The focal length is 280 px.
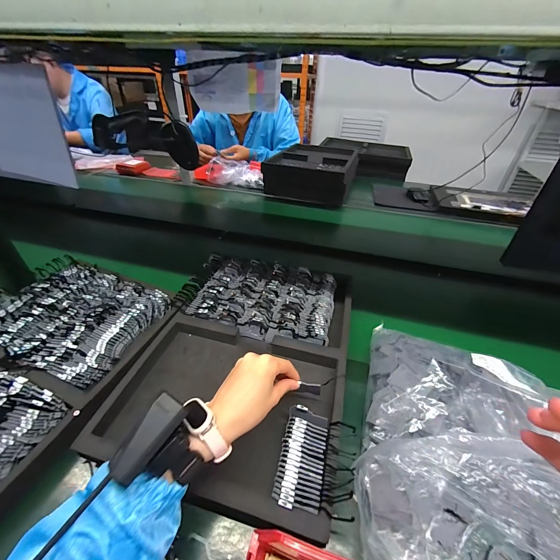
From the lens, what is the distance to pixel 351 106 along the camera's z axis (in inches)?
96.25

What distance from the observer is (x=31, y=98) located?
0.782 metres

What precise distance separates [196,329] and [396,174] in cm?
118.3

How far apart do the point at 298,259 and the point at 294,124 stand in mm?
764

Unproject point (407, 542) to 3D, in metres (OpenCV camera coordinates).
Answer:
(0.130, 0.267, 0.280)

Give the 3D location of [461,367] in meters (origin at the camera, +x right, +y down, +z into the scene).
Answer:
(0.226, 0.108, 0.343)

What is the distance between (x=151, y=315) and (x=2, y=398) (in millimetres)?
209

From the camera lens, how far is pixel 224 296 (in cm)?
51.5

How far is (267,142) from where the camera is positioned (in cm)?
136.6

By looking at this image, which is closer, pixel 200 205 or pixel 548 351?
pixel 548 351

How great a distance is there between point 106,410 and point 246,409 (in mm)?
200

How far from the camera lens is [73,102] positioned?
1553 millimetres

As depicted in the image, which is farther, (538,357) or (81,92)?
(81,92)

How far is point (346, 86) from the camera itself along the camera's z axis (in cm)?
236.0

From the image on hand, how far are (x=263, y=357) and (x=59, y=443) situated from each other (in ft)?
0.916

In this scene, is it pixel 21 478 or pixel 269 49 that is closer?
pixel 21 478

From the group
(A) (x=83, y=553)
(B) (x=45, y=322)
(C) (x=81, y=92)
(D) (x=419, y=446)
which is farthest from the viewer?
(C) (x=81, y=92)

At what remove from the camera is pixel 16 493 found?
305 mm

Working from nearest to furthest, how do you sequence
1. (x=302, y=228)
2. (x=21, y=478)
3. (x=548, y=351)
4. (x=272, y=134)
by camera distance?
(x=21, y=478)
(x=548, y=351)
(x=302, y=228)
(x=272, y=134)

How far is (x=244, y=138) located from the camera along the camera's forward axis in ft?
4.516

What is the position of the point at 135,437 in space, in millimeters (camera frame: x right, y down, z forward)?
(-120, 131, 230)

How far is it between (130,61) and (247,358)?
4.421ft

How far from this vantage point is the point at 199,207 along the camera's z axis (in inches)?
45.10
